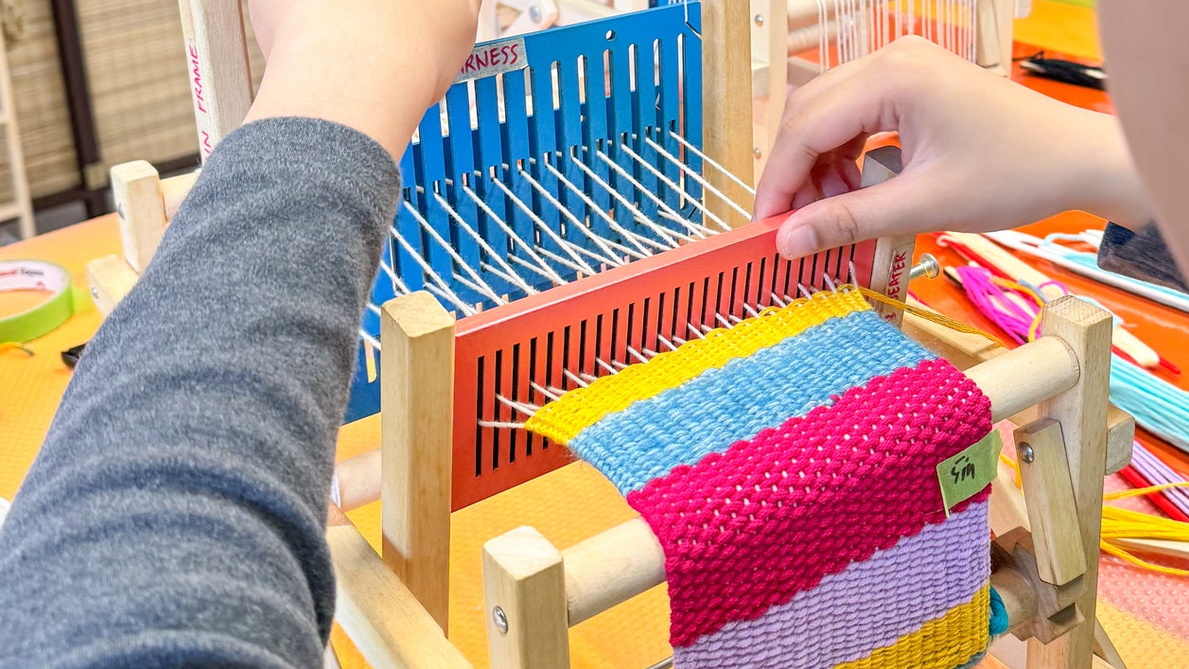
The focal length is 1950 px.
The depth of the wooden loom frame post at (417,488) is 70.2 cm.
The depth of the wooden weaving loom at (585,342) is 73.8 cm.
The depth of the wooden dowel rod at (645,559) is 66.1 cm.
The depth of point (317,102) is 60.2 cm.
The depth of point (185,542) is 50.8 cm.
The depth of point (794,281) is 79.8 cm.
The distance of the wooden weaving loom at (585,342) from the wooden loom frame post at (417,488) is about 8.6 cm.
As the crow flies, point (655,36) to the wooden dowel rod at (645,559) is 28.2 cm.
